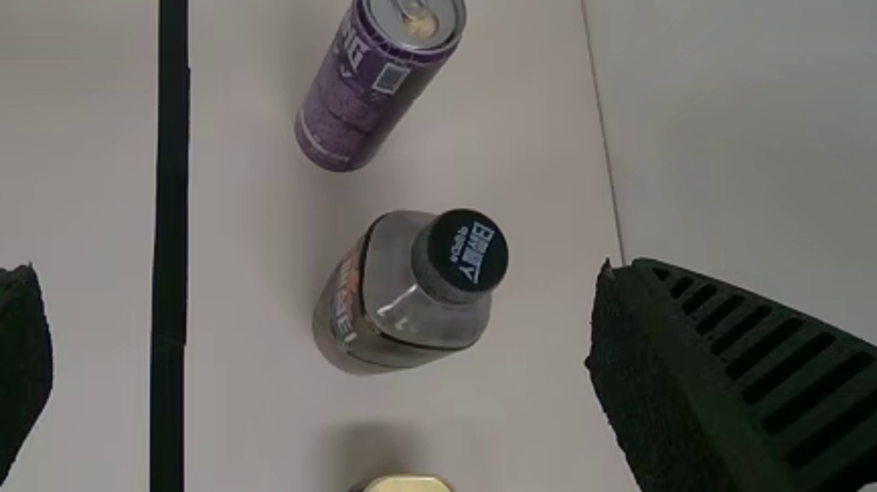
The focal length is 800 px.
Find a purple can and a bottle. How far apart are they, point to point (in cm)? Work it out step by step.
Purple can: at (402, 27), depth ≈ 38.7 cm
Bottle: at (406, 296), depth ≈ 36.0 cm
Offset in the image plane ≈ 12.9 cm
Depth offset = 38.7 − 36.0 = 2.7 cm
Total distance = √(offset in the image plane² + depth offset²) = √(12.9² + 2.7²) = 13.2 cm
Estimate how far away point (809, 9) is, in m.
0.427
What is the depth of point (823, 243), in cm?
41.5
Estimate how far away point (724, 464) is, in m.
0.075
